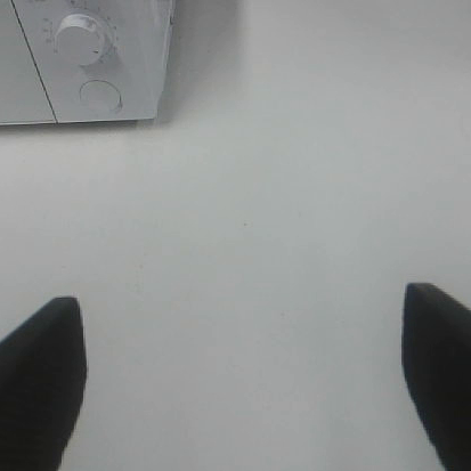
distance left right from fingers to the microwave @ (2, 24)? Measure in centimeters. left: 17.4
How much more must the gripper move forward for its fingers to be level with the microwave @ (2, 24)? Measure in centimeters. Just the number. 36.6
